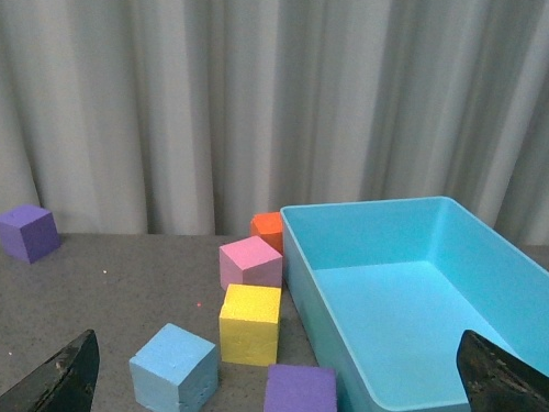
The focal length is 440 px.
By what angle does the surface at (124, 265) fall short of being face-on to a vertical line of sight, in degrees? 0
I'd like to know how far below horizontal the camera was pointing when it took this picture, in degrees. 26
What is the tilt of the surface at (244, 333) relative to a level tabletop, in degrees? 90
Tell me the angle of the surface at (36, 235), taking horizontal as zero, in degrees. 83
